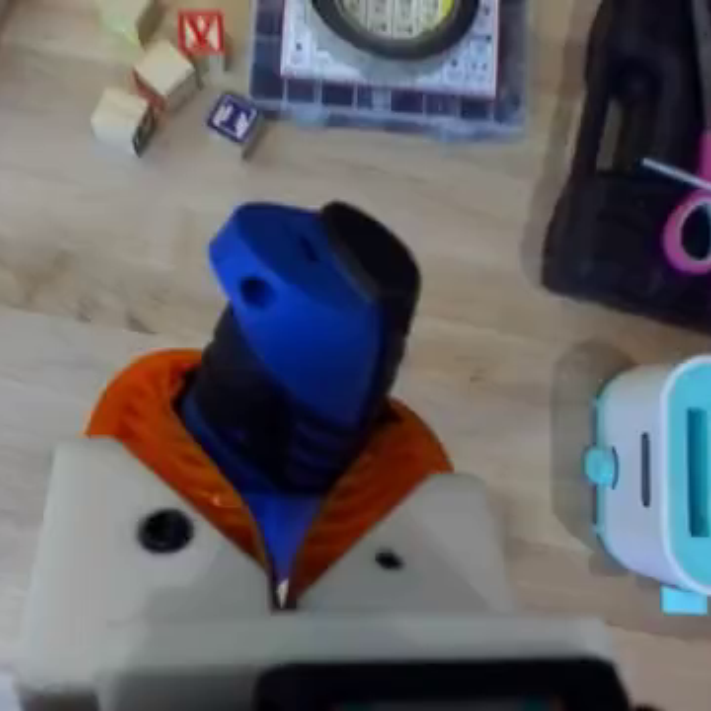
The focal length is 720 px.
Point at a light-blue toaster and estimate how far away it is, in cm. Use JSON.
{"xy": [690, 474], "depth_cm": 40.7}
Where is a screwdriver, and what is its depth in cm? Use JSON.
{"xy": [299, 356], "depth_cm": 15.6}
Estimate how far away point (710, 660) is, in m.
0.486
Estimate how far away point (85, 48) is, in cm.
50.6
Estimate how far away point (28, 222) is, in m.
0.489
